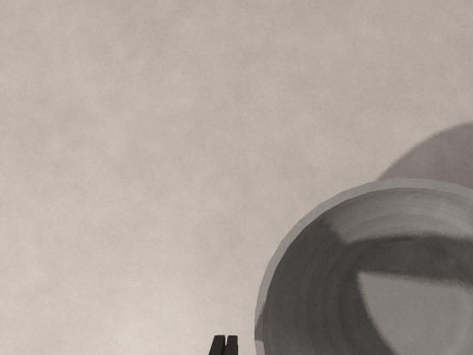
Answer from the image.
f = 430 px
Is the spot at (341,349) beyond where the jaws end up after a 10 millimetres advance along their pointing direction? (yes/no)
Yes.

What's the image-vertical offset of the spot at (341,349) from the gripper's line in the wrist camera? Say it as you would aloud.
Down by twenty-seven millimetres.

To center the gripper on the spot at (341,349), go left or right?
Right.

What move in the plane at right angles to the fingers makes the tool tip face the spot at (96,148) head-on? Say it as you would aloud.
Left by seventy-six millimetres / up by thirty-two millimetres.

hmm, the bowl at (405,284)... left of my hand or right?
Right.

